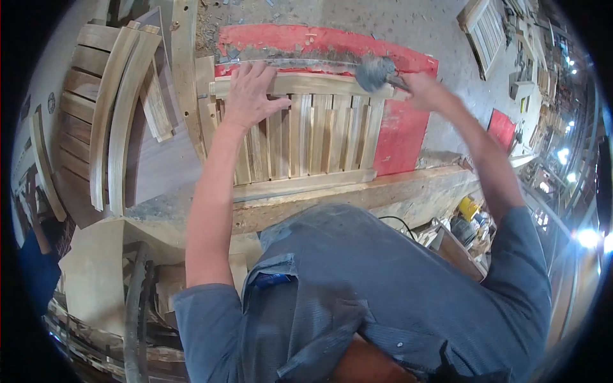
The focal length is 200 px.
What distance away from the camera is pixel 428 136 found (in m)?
0.60

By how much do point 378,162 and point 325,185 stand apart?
0.630 feet

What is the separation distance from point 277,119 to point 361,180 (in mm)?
316

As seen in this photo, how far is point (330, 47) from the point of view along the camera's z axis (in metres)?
0.36

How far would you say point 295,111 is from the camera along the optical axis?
1.372 ft

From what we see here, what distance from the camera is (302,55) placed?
1.177 feet

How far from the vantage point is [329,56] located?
37.4cm

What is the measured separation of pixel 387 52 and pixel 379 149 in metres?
0.29

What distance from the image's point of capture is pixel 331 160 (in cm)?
52.0

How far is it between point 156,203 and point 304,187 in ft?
4.17

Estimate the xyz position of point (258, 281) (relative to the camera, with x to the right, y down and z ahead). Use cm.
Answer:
(-7.6, 13.4, 24.8)

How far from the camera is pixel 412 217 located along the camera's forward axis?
2.30 meters

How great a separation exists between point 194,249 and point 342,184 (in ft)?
1.43

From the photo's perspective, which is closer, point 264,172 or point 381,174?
point 264,172

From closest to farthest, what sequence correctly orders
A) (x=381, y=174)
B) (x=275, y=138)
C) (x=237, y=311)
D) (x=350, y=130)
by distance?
1. (x=237, y=311)
2. (x=275, y=138)
3. (x=350, y=130)
4. (x=381, y=174)

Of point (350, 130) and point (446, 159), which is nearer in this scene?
point (350, 130)

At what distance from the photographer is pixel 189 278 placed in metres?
0.24

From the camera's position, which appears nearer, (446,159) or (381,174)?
(381,174)

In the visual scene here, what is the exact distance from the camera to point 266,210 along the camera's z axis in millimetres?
509

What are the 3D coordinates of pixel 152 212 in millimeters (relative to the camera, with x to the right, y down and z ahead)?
(-1263, 203, 1162)

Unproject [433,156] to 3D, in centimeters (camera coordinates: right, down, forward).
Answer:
(48.6, -12.2, 67.4)

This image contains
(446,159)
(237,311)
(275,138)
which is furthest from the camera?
(446,159)

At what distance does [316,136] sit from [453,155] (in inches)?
27.03
